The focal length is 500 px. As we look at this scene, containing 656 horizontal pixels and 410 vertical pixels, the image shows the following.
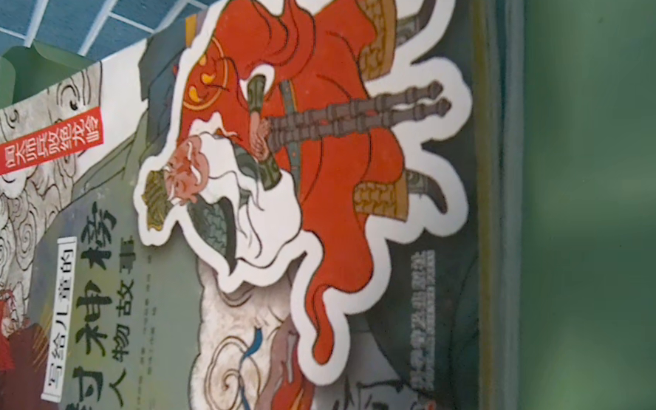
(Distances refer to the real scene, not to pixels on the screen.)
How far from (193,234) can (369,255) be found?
6.8 centimetres

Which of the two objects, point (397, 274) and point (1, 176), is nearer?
point (397, 274)

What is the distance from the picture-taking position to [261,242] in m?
0.142

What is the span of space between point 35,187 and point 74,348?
0.074 m

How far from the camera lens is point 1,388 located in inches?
8.01

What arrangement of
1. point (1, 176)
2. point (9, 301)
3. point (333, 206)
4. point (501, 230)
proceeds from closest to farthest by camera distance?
point (501, 230)
point (333, 206)
point (9, 301)
point (1, 176)

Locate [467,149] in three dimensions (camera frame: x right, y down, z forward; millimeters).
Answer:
(31, -11, 109)

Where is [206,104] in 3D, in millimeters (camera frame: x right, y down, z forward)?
(-38, -29, 169)

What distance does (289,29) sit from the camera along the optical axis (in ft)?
0.488

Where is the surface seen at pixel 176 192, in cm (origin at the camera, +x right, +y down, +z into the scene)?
(-4.9, -0.3, 17.2)

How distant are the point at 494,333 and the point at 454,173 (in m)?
0.034

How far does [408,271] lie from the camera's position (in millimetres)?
112

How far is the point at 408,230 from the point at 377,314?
2.0 cm

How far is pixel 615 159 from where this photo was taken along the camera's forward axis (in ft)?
0.303

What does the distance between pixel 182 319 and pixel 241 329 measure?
0.090ft

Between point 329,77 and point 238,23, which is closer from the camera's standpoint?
point 329,77

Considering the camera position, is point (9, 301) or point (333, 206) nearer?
point (333, 206)

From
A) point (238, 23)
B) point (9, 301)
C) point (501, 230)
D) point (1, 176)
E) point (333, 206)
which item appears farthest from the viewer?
point (1, 176)

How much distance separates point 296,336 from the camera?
12.9 cm

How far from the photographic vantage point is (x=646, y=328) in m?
0.083

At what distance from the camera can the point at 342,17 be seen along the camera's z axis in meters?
0.136

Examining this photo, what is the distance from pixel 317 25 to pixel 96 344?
12.8 centimetres

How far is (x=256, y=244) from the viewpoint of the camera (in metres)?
0.144
